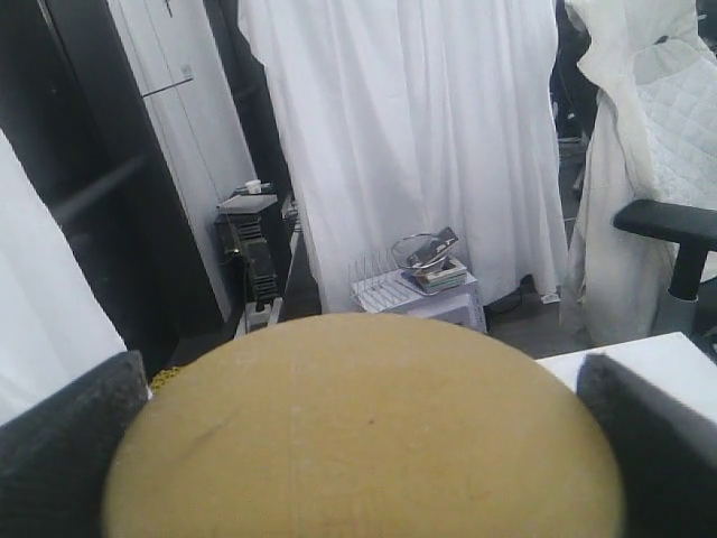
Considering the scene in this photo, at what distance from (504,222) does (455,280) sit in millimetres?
315

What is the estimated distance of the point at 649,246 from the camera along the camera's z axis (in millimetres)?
1034

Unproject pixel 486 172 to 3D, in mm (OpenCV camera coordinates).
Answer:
(443, -247, 1894)

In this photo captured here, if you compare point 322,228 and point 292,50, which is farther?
point 322,228

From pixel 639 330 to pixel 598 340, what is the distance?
96 millimetres

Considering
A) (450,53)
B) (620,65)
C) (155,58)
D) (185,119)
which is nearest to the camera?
(620,65)

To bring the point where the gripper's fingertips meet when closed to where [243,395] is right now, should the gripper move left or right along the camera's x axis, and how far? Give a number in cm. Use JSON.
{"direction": "left", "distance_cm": 1.9}

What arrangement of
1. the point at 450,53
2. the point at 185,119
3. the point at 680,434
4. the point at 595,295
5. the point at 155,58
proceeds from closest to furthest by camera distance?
the point at 680,434, the point at 595,295, the point at 450,53, the point at 155,58, the point at 185,119

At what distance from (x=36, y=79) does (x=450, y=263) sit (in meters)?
1.448

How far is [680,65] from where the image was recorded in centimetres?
120.6

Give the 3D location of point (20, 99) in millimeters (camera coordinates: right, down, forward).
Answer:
(-1027, -441, 1701)

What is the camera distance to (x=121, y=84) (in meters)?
1.813

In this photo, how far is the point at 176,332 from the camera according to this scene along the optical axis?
2169 mm

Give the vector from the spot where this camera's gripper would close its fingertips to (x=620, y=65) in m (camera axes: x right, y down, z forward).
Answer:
(0.480, -0.359, 0.903)

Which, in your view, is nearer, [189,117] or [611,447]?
[611,447]

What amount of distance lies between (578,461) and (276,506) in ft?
0.138

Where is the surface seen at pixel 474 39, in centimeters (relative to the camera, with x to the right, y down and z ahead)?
(36.8, -64.2, 174.7)

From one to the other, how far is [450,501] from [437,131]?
186.4 cm

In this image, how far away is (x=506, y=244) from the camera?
198.1 cm

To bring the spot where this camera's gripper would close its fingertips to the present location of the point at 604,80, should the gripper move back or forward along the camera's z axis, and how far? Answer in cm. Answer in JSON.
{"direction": "forward", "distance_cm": 89.8}

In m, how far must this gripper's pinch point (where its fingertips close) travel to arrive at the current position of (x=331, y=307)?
2.048

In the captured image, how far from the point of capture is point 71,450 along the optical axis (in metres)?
0.087

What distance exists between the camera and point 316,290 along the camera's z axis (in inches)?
94.09

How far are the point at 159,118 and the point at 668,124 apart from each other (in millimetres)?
1559

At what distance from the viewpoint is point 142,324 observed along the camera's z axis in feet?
6.493

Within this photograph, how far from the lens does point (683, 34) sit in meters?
1.201

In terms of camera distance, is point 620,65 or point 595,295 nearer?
point 620,65
